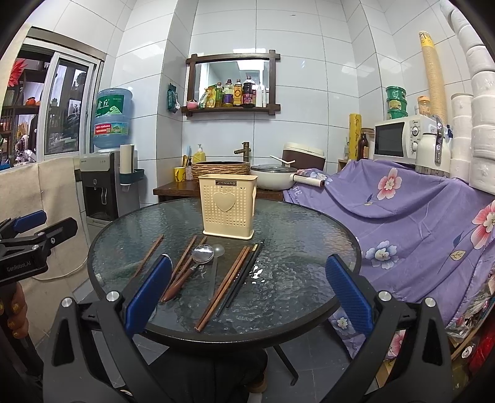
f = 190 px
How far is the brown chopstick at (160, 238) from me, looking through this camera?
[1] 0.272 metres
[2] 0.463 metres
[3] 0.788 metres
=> 2
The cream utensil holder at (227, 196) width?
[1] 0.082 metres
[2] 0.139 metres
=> 2
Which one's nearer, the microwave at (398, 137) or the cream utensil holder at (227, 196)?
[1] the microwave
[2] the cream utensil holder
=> 2
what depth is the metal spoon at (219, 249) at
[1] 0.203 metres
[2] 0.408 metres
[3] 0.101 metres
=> 2
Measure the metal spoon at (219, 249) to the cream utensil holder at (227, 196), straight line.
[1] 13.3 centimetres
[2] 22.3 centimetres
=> 1
